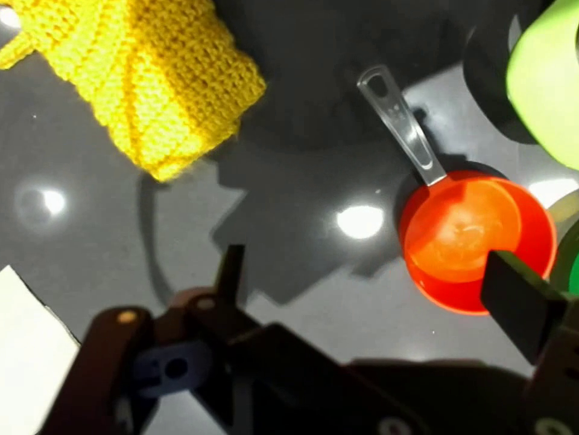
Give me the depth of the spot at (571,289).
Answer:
around 29.7 centimeters
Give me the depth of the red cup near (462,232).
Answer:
around 31.2 centimeters
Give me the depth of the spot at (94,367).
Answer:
around 9.0 centimeters
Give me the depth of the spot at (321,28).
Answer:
around 30.0 centimeters
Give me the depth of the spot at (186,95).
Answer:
around 28.8 centimeters
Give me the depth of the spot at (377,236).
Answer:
around 33.1 centimeters
